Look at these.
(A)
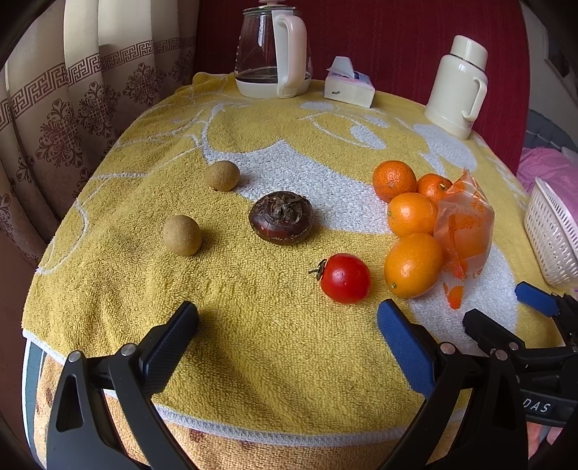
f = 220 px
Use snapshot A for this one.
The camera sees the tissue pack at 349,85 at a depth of 32.0 centimetres.
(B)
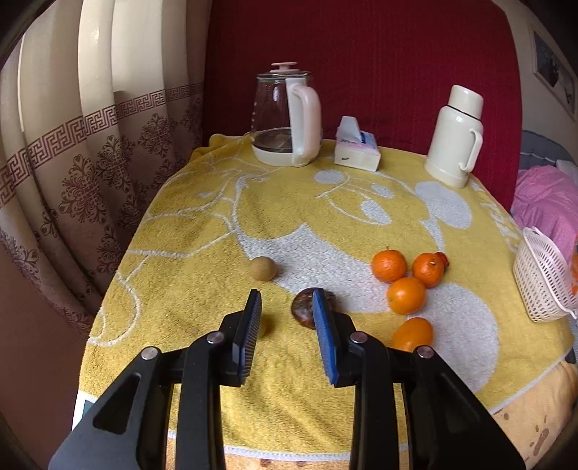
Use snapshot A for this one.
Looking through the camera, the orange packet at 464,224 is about 10.1 centimetres away.
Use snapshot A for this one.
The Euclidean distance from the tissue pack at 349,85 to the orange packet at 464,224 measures 34.6 centimetres.
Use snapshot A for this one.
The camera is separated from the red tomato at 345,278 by 11.0 centimetres.
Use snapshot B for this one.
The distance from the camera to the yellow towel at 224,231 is 27.1 centimetres.
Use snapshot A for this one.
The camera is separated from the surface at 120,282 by 11.6 centimetres.
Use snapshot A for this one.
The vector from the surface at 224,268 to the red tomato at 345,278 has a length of 7.2 centimetres.
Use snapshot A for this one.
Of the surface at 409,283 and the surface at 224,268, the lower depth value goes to the surface at 409,283.
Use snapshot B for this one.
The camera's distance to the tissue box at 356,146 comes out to 39.9 centimetres.
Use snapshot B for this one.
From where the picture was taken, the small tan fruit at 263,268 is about 21.6 centimetres away.
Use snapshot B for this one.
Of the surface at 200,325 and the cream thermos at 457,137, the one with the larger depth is the cream thermos at 457,137.
